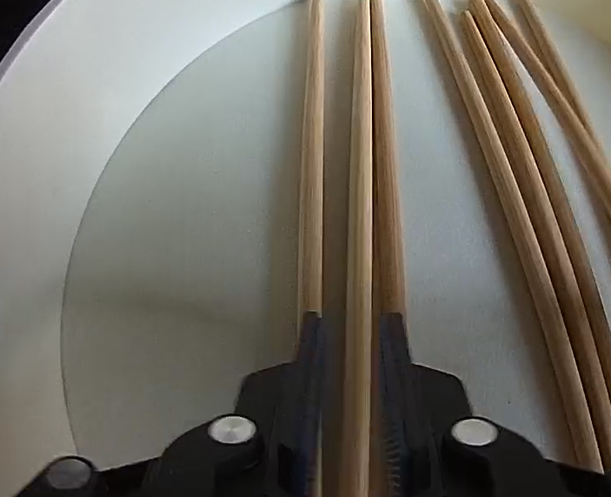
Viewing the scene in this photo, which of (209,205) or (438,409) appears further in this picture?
(209,205)

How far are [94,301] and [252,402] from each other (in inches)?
3.00

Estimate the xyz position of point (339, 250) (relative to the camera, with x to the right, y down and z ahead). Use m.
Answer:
(0.010, 0.001, 0.155)

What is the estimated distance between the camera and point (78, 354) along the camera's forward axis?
0.14 meters

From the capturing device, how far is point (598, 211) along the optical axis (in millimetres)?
161

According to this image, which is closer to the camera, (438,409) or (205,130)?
(438,409)

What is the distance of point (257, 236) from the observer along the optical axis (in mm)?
157

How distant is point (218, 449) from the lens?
79 millimetres

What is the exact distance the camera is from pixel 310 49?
0.17 metres

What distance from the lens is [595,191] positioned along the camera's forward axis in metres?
0.16

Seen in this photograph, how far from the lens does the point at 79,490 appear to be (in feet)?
0.23

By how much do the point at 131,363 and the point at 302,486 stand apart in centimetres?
8.4

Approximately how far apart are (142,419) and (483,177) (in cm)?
12.8

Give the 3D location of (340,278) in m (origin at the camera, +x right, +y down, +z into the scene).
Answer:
(0.010, 0.008, 0.152)

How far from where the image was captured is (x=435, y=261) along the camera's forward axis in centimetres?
15.6

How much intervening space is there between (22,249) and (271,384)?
0.08m

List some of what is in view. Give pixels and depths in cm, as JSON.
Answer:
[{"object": "plate", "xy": [4, 153], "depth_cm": 11.5}]

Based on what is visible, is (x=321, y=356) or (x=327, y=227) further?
(x=327, y=227)
